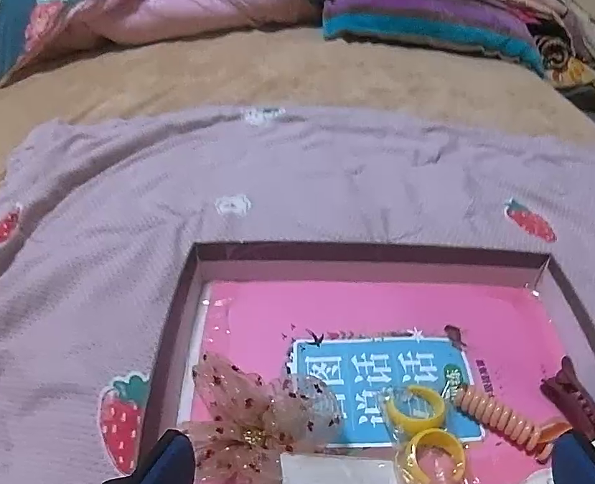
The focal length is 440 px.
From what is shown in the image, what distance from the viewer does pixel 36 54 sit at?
3.157ft

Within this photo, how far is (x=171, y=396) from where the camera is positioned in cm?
25.8

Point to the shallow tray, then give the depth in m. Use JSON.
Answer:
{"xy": [197, 317], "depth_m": 0.324}

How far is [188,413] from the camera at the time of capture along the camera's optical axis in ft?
0.854

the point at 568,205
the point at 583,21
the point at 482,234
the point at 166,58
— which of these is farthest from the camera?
the point at 583,21

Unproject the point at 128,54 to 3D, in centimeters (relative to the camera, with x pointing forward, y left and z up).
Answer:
(100.6, 44.3, 48.8)

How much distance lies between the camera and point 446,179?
0.484 meters

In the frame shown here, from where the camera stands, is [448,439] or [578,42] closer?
[448,439]

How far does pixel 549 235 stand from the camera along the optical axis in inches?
16.16

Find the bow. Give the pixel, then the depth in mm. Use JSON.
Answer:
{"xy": [242, 426], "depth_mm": 229}

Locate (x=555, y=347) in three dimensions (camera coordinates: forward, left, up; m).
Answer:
(0.302, -0.205, -0.079)

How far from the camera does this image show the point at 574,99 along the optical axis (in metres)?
1.395

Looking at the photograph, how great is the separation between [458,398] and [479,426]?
0.024 meters

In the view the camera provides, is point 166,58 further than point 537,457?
Yes

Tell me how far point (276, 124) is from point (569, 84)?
1.366 m

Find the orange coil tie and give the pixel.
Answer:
(503, 421)

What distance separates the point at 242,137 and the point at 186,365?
12.81 inches

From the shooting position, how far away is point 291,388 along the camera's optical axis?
0.241 m

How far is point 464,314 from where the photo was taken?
1.078 ft

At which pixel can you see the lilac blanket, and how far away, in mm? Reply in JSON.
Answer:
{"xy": [356, 202], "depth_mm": 437}

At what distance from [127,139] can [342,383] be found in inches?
16.05
